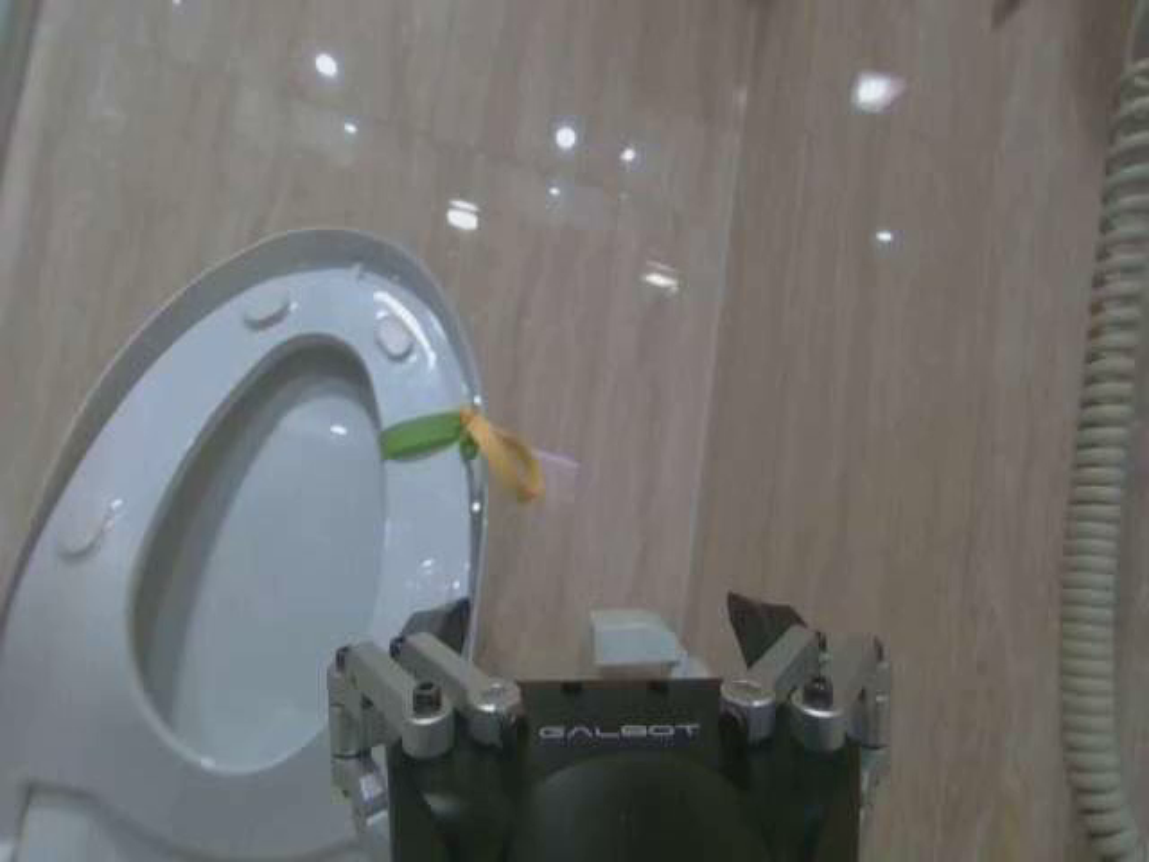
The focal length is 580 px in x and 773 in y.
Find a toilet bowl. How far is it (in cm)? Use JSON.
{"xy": [225, 534], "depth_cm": 56.1}
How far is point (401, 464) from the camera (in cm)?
54.8
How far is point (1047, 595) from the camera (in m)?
0.312
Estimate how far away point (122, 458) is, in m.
0.510
